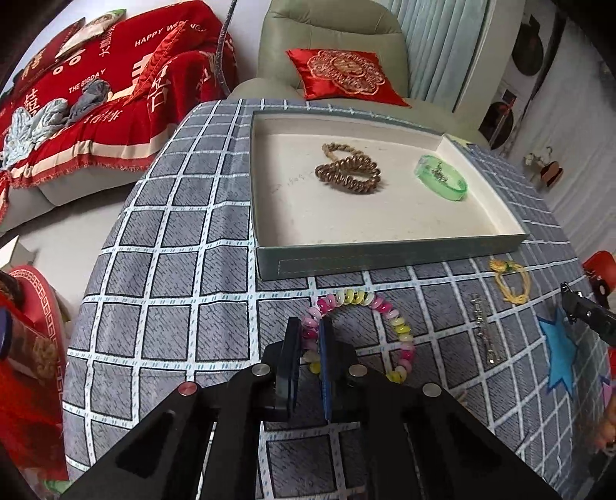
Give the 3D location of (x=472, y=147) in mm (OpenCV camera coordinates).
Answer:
(370, -265, 401)

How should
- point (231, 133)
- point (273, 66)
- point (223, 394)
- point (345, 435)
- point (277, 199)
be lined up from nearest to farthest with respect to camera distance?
point (223, 394) < point (345, 435) < point (277, 199) < point (231, 133) < point (273, 66)

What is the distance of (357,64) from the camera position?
0.693 meters

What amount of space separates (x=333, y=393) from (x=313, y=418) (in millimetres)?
55

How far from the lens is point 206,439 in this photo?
0.189ft

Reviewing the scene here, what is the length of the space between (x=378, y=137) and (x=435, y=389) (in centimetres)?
31.8

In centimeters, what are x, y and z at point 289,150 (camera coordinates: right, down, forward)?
(-2.3, -12.4, 24.1)

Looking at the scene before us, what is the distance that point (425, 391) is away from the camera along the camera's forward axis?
2.52 inches

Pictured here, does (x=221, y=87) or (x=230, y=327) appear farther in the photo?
(x=221, y=87)

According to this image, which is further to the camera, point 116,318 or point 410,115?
point 410,115

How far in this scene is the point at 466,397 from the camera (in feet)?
0.390

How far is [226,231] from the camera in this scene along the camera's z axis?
0.562 feet

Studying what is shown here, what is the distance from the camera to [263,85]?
1.889ft

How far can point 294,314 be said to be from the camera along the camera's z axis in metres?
0.142

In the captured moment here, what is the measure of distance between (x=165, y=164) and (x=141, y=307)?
0.160 meters

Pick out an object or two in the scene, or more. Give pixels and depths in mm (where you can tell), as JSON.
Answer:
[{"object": "shallow grey-green tray", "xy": [385, 260], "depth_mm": 157}, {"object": "pale green armchair", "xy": [327, 42]}, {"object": "pastel bead bracelet", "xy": [366, 331]}, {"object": "white grid", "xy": [198, 269], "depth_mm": 151}, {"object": "red embroidered cushion", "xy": [343, 73], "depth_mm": 667}, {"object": "red wedding throw", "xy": [122, 133]}]

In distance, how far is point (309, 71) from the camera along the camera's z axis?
2.237ft

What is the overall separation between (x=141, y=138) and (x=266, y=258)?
2.793 ft
